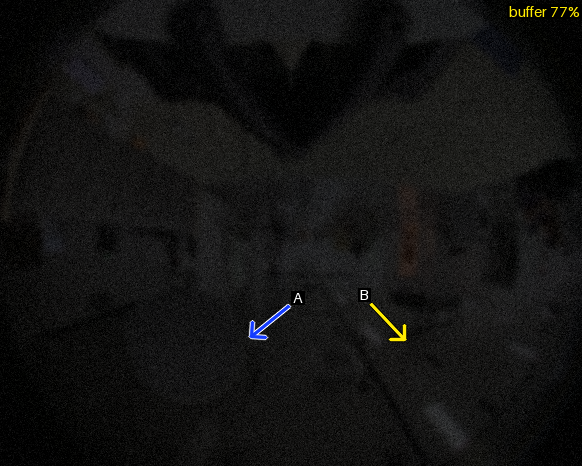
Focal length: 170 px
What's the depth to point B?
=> Approx. 4.47 meters
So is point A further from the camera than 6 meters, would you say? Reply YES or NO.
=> NO
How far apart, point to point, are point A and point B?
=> Approx. 5.24 meters
